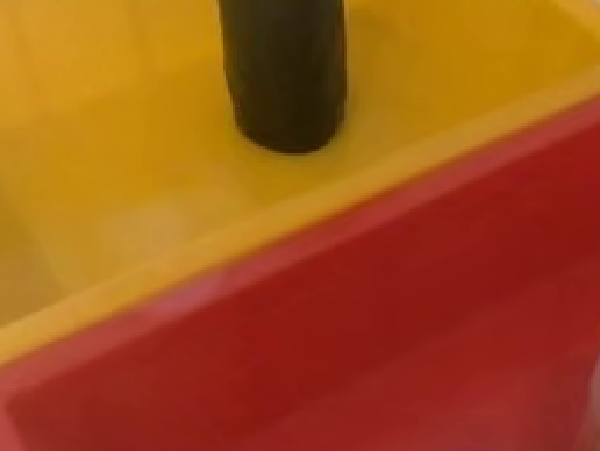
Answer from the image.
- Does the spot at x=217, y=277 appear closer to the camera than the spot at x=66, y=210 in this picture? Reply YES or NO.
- YES
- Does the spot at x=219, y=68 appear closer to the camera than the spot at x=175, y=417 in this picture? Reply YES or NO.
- NO
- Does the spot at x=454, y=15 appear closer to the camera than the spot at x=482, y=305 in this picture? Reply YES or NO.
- NO
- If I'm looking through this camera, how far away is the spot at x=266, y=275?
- ~24.7 centimeters
